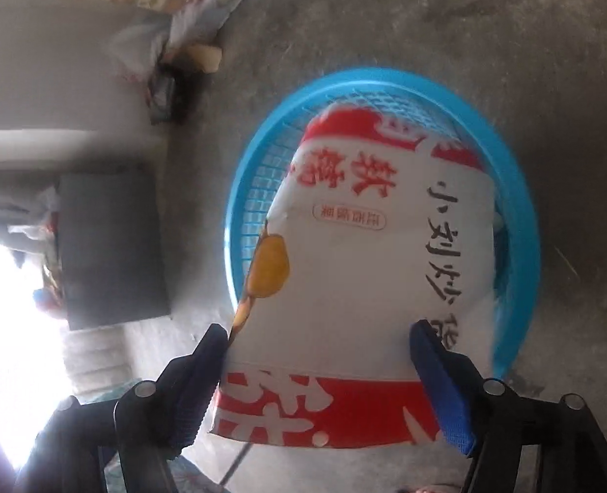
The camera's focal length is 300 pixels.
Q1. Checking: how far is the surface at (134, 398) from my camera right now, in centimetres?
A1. 6.9 centimetres.

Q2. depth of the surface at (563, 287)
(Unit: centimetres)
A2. 24.2 centimetres.

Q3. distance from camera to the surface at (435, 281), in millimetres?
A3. 124 millimetres.

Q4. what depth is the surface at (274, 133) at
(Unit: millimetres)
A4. 258 millimetres.

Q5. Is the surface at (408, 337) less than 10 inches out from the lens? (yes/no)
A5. Yes.

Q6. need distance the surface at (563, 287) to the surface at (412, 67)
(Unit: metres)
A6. 0.349 metres.

